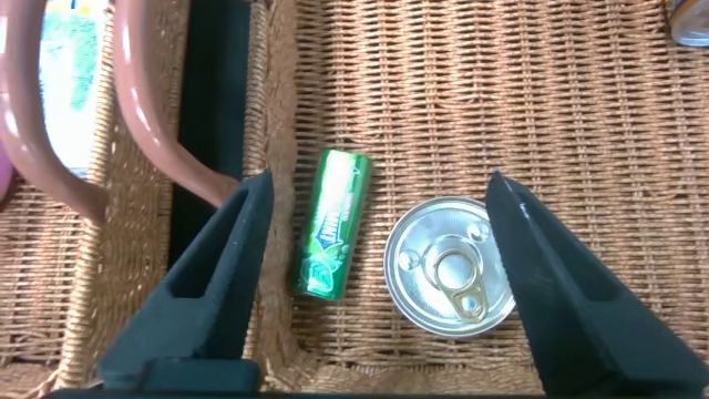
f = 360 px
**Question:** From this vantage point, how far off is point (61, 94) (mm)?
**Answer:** The camera is 218 mm from point (61, 94).

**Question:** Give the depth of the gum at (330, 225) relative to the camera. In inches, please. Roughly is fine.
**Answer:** I'd say 8 in.

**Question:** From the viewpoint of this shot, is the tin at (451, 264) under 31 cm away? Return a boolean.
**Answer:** True

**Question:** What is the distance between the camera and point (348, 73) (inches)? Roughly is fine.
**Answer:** It's roughly 9 in from the lens.

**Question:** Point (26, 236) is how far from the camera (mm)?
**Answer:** 241 mm.

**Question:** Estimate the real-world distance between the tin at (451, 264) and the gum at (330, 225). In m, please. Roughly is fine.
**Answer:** About 0.07 m, straight-line.

